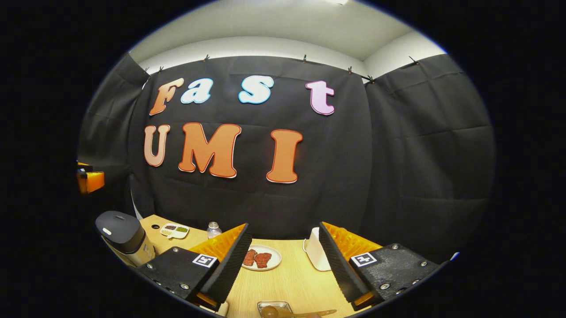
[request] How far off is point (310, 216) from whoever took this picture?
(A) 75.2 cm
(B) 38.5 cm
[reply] (A) 75.2 cm
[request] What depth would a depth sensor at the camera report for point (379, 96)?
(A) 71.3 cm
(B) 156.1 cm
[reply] (A) 71.3 cm
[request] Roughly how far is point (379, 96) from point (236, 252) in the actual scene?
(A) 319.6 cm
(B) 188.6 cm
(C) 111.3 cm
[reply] (C) 111.3 cm
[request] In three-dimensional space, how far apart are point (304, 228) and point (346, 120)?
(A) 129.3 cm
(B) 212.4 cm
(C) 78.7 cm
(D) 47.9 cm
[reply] (C) 78.7 cm
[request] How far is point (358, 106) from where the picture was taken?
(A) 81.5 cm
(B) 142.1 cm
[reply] (A) 81.5 cm
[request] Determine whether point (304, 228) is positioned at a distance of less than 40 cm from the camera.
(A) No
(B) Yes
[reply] (A) No
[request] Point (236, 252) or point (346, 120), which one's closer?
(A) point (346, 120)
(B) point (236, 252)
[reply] (B) point (236, 252)
